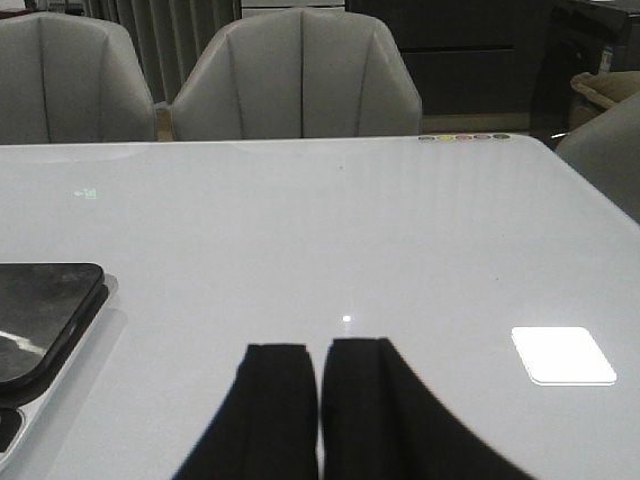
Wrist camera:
Looking through the camera, the spot at pixel (x=560, y=362) is about 393 millimetres away.
In this photo, of the spot at pixel (x=340, y=46) and the spot at pixel (x=574, y=84), the more distant one is the spot at pixel (x=574, y=84).
In this photo, of the spot at pixel (x=629, y=382) and the spot at pixel (x=445, y=171), the more distant one is the spot at pixel (x=445, y=171).
